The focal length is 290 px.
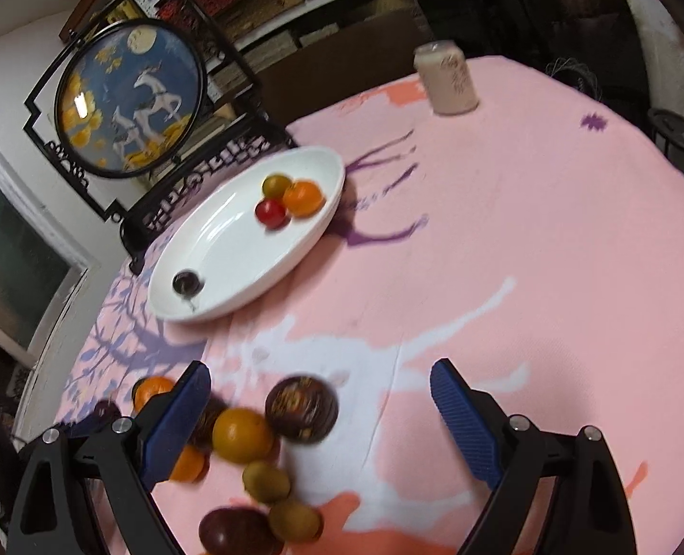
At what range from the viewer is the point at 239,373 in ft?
0.647

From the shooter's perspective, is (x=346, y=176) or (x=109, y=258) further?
(x=109, y=258)

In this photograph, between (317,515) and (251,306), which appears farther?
(251,306)

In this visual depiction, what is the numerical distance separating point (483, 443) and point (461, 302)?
0.326ft

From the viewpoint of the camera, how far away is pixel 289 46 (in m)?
0.878

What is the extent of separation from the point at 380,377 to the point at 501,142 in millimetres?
238

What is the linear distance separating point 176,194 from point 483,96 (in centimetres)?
53.9

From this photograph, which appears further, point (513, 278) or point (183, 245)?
point (183, 245)

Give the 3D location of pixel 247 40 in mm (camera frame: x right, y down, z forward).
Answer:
(-349, -940, 832)

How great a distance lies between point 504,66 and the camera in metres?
0.348

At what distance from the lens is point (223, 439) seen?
5.27 inches

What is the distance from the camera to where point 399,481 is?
0.367ft

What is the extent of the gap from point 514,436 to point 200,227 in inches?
15.92

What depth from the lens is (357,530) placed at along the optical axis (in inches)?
3.98

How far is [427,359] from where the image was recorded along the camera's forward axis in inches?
5.82

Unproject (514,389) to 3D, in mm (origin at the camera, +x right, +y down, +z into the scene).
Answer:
(83, 52, 116)

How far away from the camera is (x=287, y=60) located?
2.927 feet

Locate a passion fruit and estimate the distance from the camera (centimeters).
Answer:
(301, 409), 14.0 centimeters
